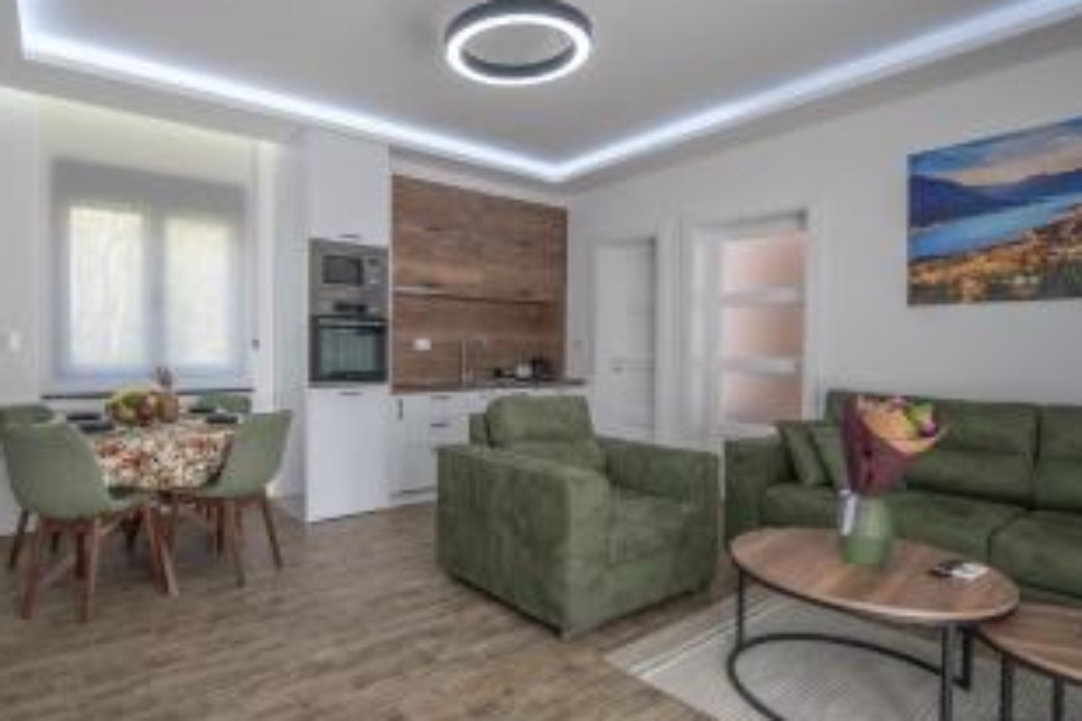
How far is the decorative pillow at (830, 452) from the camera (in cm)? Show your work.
Endpoints: (824, 423), (836, 488)
True span: about 36.2 cm
Apparent span = sqrt((836 - 824)^2 + (488 - 423)^2) = 66 px
Focal length: about 610 px
Depth = focal length * true span / apparent span = 610 * 36.2 / 66 = 334.6 cm
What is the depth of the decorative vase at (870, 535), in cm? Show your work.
Endpoints: (867, 495), (867, 567)
True span: about 25.3 cm
Apparent span = 567 - 495 = 72 px
Depth = focal length * true span / apparent span = 610 * 25.3 / 72 = 214.3 cm
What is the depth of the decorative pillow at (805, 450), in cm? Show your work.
Endpoints: (790, 420), (814, 487)
True span: about 39.3 cm
Apparent span = sqrt((814 - 790)^2 + (487 - 420)^2) = 71 px
Depth = focal length * true span / apparent span = 610 * 39.3 / 71 = 337.6 cm
